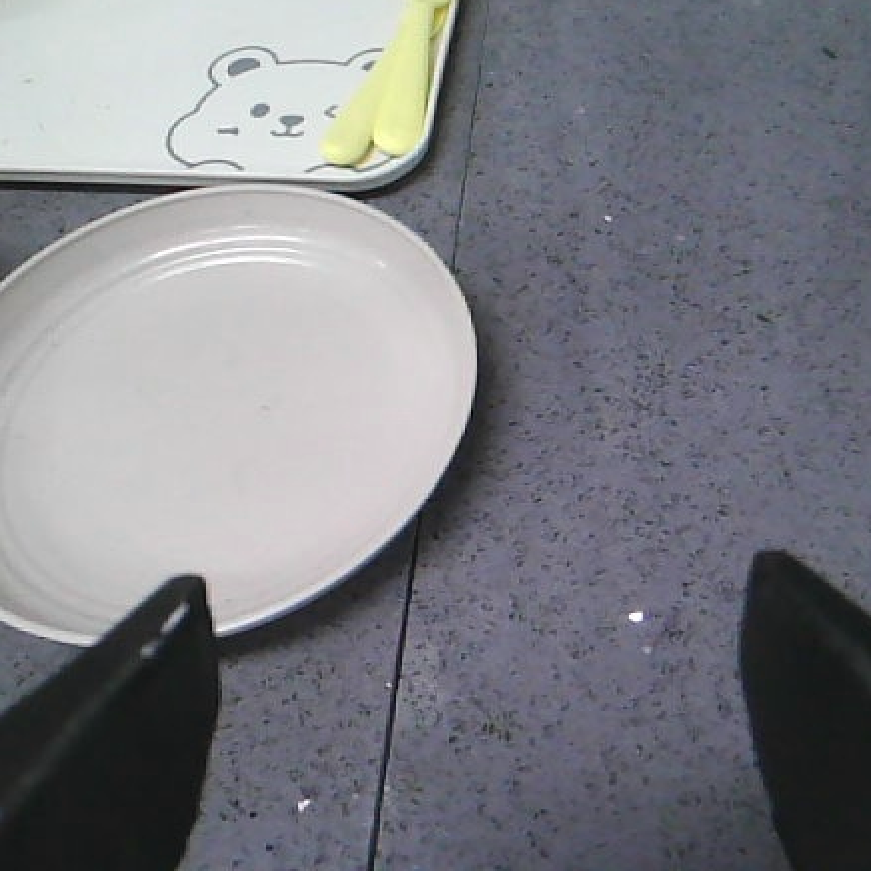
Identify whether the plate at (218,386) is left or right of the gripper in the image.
Left.
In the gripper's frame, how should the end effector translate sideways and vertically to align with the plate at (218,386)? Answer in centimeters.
Left: 10.1 centimeters; down: 6.7 centimeters.
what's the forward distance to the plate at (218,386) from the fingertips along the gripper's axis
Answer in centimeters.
25.1 centimeters.
